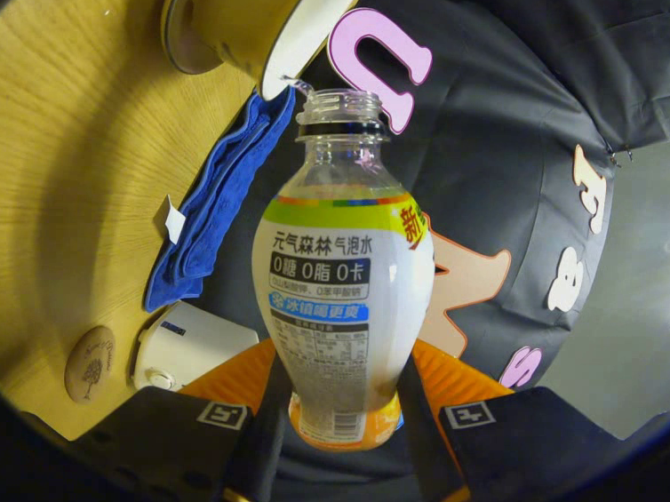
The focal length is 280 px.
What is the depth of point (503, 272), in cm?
60.9
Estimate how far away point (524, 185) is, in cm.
68.6
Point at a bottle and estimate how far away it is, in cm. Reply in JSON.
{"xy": [341, 243], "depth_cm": 7.1}
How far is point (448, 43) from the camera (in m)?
0.643
